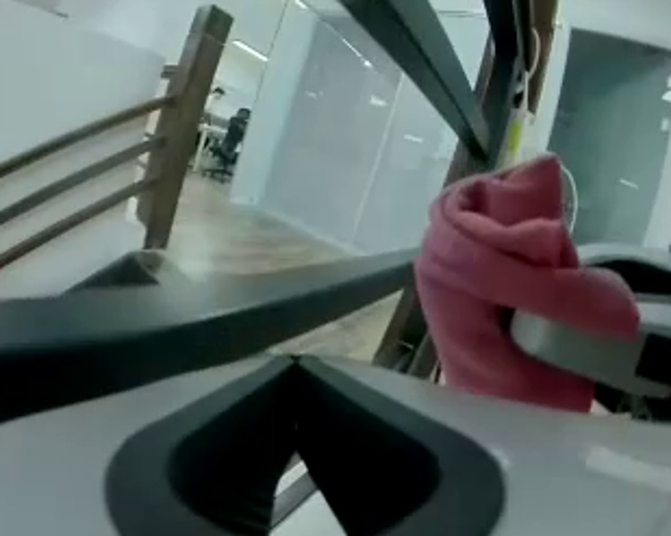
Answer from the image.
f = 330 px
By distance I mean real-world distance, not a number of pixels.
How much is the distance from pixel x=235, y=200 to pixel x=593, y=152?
~2.91 m

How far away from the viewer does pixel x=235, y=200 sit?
~2.97 m

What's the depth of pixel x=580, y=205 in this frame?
~1.90 m

